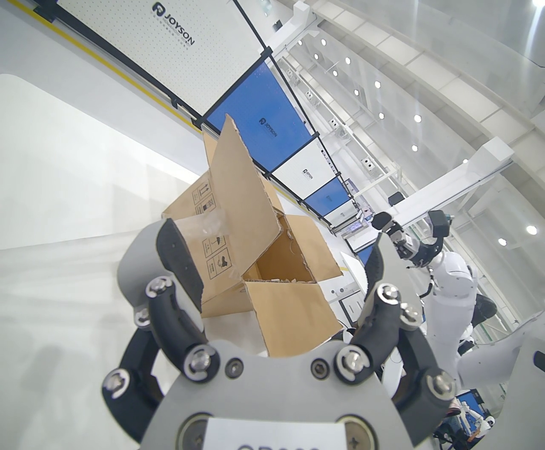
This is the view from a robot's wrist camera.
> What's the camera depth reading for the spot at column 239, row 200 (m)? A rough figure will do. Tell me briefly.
Estimated at 0.3 m.
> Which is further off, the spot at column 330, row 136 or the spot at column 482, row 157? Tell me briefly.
The spot at column 330, row 136 sits farther back.
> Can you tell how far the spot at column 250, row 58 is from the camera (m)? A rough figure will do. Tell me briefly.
That's 2.0 m.
